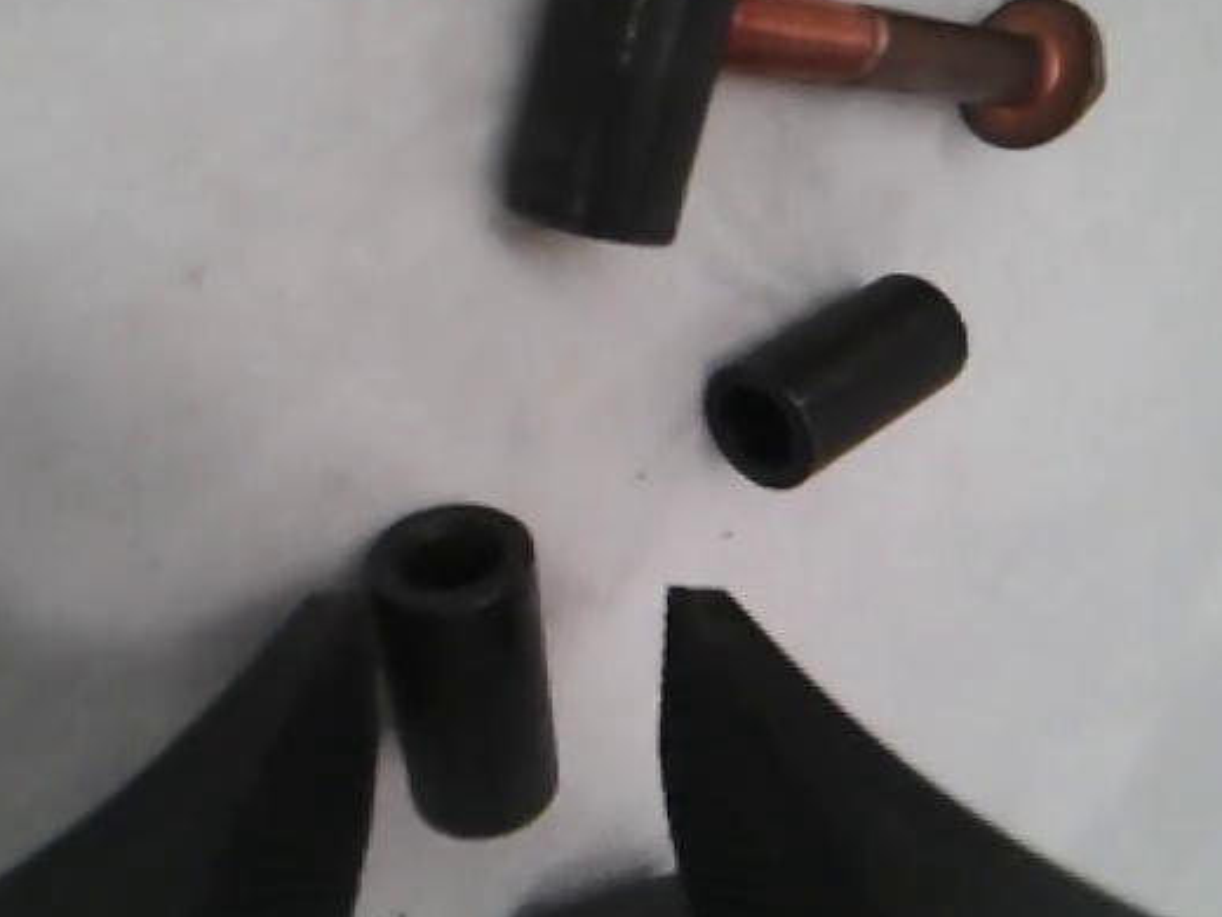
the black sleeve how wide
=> Roughly 0.017 m.
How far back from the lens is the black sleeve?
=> Roughly 0.114 m.
